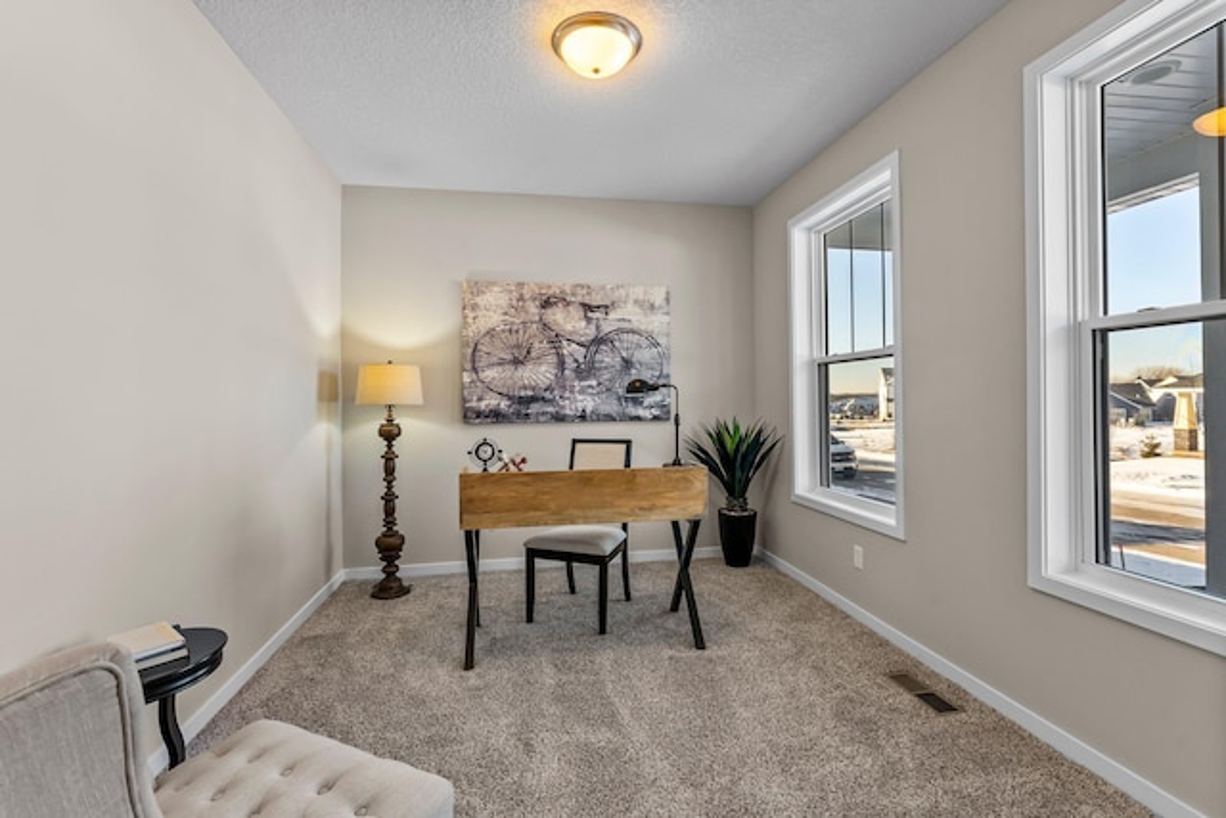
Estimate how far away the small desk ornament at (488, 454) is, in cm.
398.3
